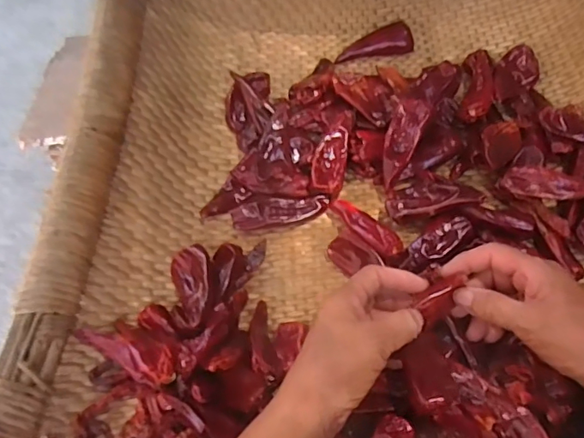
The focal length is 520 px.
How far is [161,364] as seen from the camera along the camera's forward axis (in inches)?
14.92

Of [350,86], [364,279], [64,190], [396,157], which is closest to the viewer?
[364,279]

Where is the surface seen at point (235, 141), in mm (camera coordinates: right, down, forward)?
(-60, -83, 561)

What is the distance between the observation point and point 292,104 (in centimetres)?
55.7

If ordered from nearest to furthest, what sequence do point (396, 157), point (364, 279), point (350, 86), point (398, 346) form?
1. point (398, 346)
2. point (364, 279)
3. point (396, 157)
4. point (350, 86)

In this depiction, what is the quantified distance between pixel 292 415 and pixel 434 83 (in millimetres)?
379

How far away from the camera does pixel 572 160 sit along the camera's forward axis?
19.11 inches

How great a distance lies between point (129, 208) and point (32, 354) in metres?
0.15

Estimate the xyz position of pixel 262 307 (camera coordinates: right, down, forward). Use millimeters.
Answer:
(-24, 76, 452)

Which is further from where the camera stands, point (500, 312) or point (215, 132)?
point (215, 132)

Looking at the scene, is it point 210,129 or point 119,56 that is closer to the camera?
point 119,56

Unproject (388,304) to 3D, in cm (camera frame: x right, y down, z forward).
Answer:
(7.6, 6.7, 40.7)

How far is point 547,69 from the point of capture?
545 millimetres

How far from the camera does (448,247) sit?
44.8 centimetres

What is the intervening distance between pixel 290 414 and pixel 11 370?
20.6 centimetres

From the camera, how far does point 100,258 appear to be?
0.45m

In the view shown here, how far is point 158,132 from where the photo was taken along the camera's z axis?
52.4cm

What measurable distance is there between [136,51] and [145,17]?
0.05 m

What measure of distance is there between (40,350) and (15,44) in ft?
5.24

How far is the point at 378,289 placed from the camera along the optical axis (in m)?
0.38

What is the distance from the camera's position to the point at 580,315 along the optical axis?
1.087 ft

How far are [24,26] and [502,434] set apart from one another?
1897 millimetres
